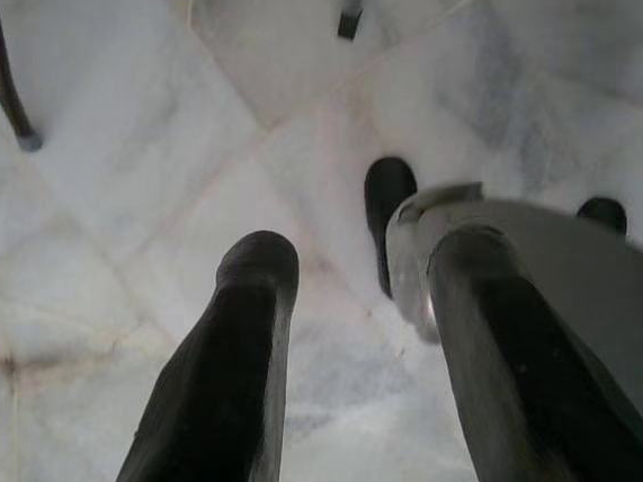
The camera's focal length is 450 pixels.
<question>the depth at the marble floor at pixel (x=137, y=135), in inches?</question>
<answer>23.0in.</answer>
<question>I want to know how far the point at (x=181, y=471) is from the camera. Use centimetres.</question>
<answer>7.6cm.</answer>
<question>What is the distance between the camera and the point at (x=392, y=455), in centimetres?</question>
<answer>63.3cm.</answer>
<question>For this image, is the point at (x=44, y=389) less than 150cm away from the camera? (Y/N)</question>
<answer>Y.</answer>
